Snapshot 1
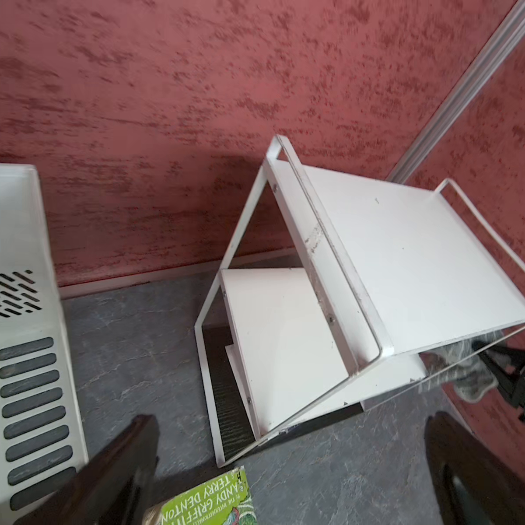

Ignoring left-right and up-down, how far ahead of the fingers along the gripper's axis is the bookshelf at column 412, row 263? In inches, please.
~7.6in
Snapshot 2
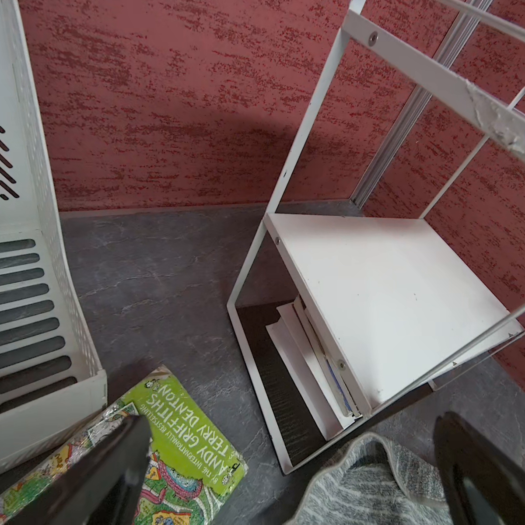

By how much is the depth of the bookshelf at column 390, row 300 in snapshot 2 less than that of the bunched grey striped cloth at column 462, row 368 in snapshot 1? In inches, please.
5.6in
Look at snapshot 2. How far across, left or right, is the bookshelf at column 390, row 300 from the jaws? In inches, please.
right 3.9in
